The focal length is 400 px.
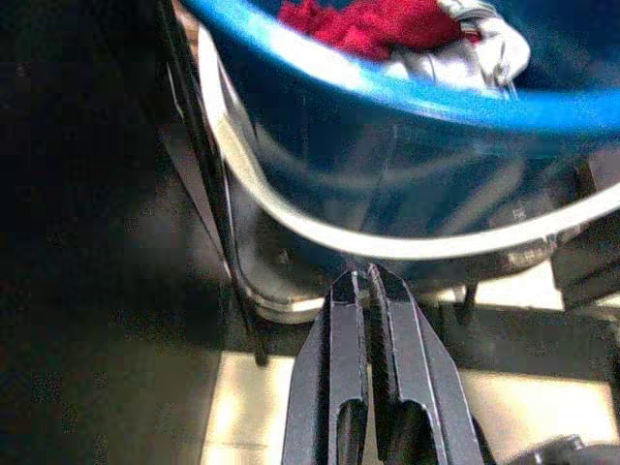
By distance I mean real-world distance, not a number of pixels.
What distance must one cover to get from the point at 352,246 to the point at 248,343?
0.533 metres

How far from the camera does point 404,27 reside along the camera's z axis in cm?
32.4

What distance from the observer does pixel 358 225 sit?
0.274m

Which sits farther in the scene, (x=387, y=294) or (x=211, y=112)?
(x=211, y=112)

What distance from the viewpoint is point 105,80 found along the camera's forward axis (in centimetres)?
28.6

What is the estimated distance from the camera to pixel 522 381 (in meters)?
0.729

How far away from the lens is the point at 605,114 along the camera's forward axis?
0.138m

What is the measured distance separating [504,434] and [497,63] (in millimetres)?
639

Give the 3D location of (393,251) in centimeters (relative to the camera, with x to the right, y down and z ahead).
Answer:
(5.7, 1.3, 27.2)

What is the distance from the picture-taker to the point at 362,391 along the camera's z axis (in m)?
0.070

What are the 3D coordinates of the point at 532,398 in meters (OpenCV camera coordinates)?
(0.407, 0.306, 0.719)

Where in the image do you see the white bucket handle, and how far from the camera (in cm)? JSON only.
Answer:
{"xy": [320, 229], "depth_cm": 27.8}

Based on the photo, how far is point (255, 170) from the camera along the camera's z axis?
285 mm

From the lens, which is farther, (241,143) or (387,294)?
(241,143)

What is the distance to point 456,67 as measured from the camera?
32.0 centimetres

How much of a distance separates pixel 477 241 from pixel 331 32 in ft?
0.707

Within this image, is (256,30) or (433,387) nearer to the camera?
(433,387)
